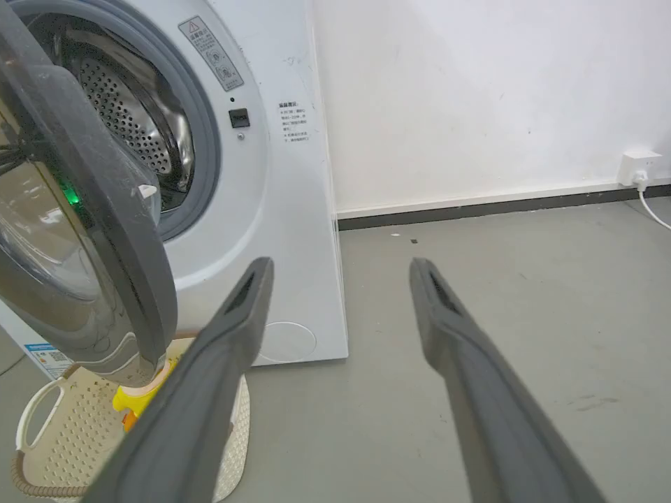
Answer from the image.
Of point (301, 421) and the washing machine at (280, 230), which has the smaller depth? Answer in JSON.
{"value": "washing machine at (280, 230)"}
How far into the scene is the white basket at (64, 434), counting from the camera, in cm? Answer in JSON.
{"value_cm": 49.4}
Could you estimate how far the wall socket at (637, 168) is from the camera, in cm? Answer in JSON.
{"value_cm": 95.6}
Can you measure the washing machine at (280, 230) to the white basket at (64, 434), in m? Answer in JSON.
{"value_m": 0.447}
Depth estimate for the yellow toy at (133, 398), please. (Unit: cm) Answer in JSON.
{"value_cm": 51.6}
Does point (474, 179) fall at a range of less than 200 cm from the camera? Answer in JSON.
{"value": true}
